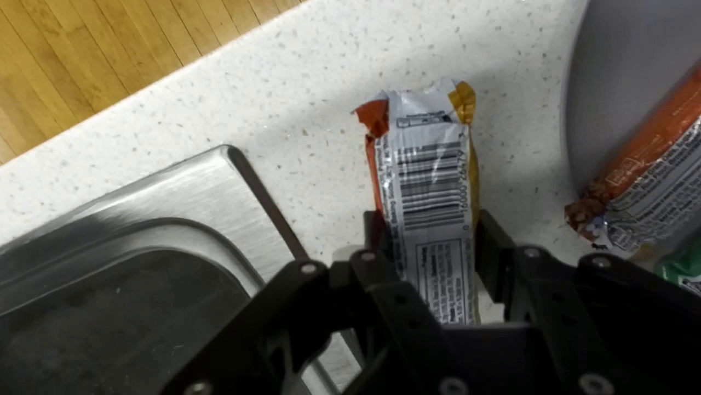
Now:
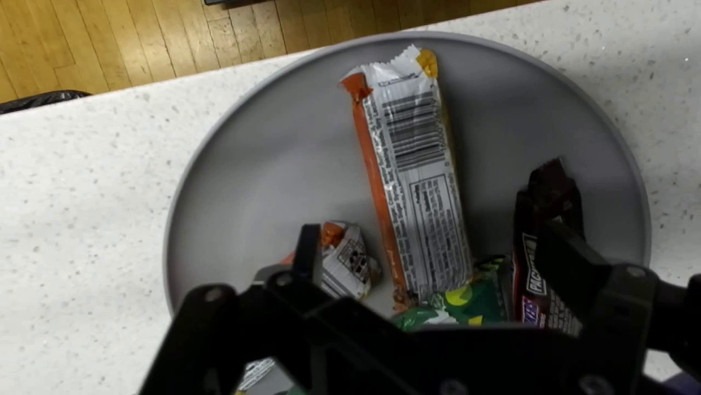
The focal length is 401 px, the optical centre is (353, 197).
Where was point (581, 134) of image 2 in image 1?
out of view
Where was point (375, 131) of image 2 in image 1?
moved
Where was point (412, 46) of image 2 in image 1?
moved
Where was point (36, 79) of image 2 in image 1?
hidden
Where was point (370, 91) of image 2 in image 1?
moved
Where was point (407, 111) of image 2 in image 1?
moved
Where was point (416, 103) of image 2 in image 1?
moved
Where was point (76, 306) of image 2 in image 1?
hidden
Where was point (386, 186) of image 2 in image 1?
moved
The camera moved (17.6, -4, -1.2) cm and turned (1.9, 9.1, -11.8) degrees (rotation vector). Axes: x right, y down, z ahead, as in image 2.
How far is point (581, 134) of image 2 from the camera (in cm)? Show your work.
Match in image 1: out of view, so can't triangulate
Depth ≈ 20.7 cm
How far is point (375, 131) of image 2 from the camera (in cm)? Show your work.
Match in image 1: it moved, so can't triangulate
Depth ≈ 19.5 cm
